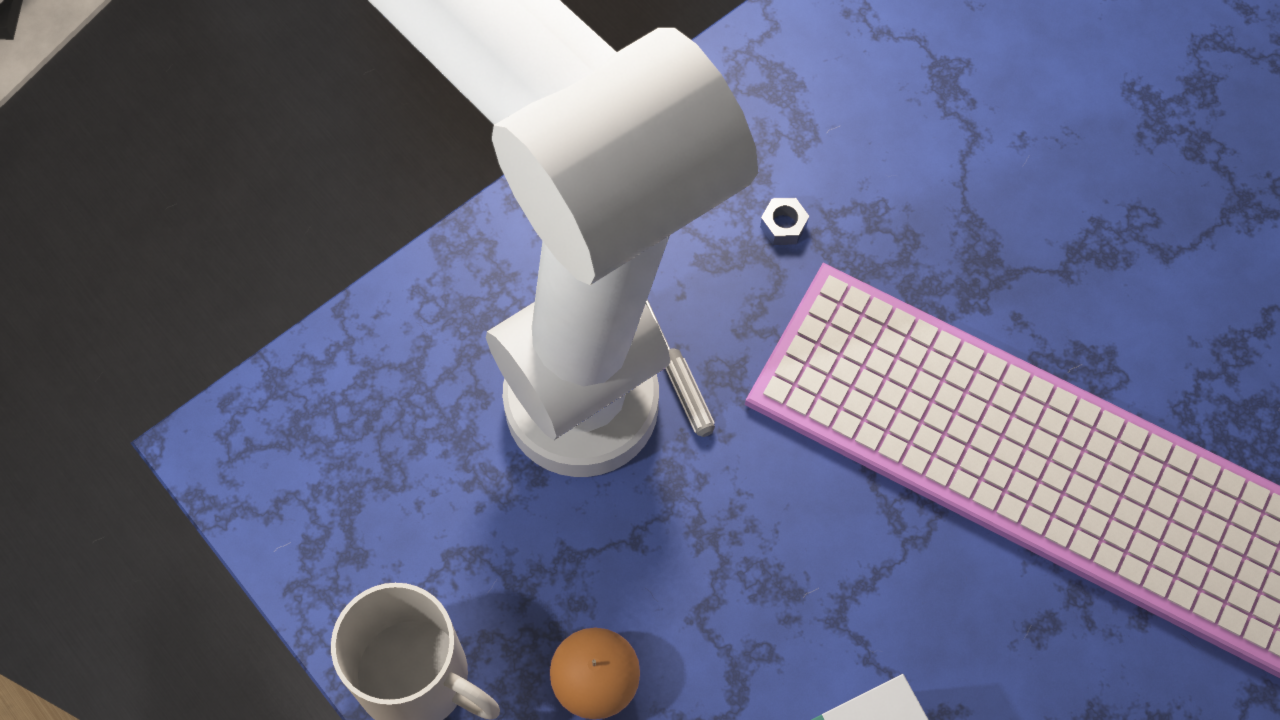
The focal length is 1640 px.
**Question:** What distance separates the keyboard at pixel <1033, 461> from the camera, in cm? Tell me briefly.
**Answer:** Looking through the camera, the keyboard at pixel <1033, 461> is about 120.2 centimetres away.

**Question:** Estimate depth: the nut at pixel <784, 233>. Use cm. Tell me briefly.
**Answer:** In this image, the depth of the nut at pixel <784, 233> is roughly 127.1 centimetres.

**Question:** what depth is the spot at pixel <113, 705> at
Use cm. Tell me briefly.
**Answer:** The spot at pixel <113, 705> is at a depth of 191.9 centimetres.

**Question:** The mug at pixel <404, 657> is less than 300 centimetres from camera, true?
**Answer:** Yes.

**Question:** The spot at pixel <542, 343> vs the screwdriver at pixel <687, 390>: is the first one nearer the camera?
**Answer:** Yes.

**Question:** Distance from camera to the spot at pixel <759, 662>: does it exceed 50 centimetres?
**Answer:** Yes.

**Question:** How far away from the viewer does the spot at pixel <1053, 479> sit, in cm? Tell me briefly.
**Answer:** The z-distance from the camera to the spot at pixel <1053, 479> is 119.7 centimetres.

